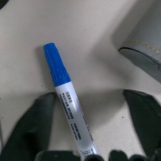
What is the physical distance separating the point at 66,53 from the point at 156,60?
0.215 feet

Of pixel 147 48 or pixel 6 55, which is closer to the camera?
pixel 147 48

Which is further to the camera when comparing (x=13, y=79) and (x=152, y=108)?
(x=13, y=79)

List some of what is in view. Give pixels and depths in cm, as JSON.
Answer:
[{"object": "slim white blue-capped marker", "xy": [67, 109], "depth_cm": 10.0}]

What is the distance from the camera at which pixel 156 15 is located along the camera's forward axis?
0.283 feet

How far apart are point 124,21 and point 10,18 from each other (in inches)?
3.83

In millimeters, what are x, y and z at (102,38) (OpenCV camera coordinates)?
(18, -35, 110)

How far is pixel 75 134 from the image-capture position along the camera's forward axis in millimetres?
100

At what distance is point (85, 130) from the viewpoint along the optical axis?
100 millimetres

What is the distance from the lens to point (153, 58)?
0.265ft

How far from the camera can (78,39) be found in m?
0.111

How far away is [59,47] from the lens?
0.110 metres

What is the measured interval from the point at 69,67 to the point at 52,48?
0.068 ft

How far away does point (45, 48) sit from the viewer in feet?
0.338

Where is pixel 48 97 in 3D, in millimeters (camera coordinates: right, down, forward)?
(-22, 11, 89)

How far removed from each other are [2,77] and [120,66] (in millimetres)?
99

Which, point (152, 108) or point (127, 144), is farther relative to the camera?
point (127, 144)

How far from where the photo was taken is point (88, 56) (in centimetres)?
11.0
